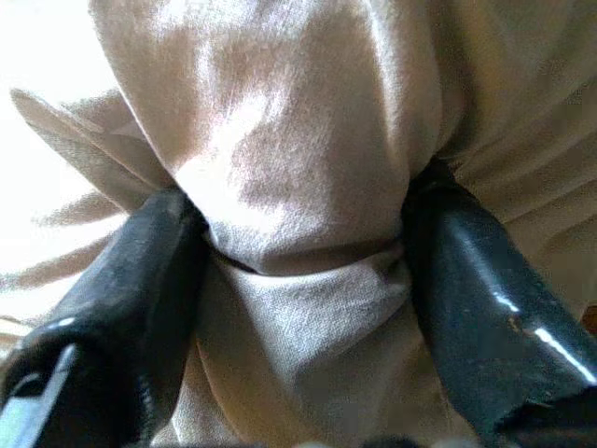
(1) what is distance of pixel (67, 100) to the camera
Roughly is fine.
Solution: about 7 cm
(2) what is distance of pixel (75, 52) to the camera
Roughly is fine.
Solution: about 7 cm
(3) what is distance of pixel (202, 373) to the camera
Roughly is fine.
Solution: about 9 cm
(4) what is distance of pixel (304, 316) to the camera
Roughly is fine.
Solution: about 7 cm
